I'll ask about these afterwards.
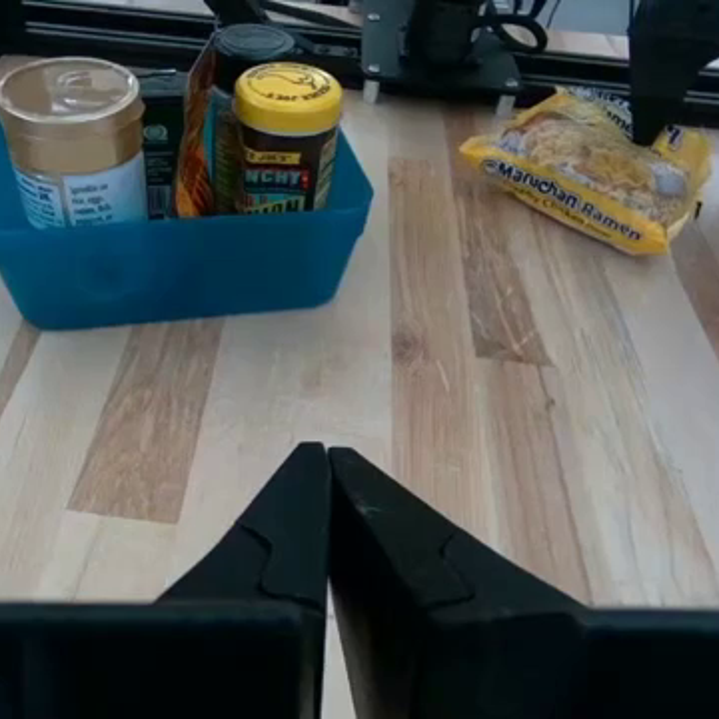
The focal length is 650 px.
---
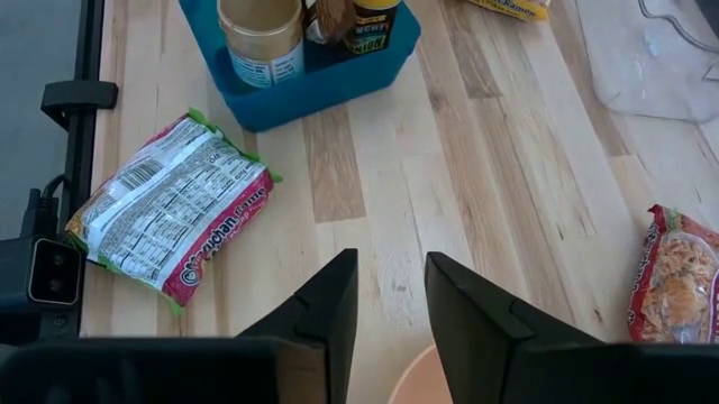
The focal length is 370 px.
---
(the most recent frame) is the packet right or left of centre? left
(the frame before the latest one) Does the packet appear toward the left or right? right
